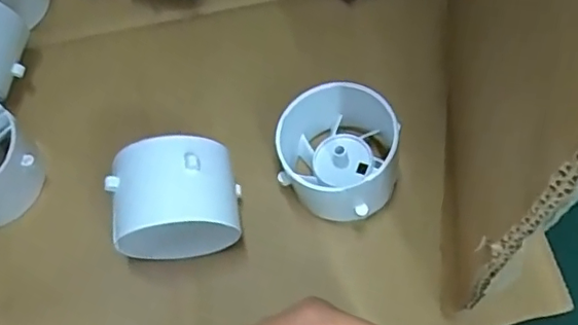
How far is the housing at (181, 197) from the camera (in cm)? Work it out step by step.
Edges: (104, 188), (240, 188)
Physical size ≈ 5.6 cm
Size in pixels = 240 − 104 = 136 px
Focal length ≈ 590 px
Distance = focal length × physical size ÷ size in pixels = 590 × 5.6 ÷ 136 = 24.3 cm
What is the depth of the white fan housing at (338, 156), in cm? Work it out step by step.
Edges: (338, 81), (338, 221)
Physical size ≈ 6.1 cm
Size in pixels = 221 − 81 = 140 px
Distance = focal length × physical size ÷ size in pixels = 590 × 6.1 ÷ 140 = 25.7 cm
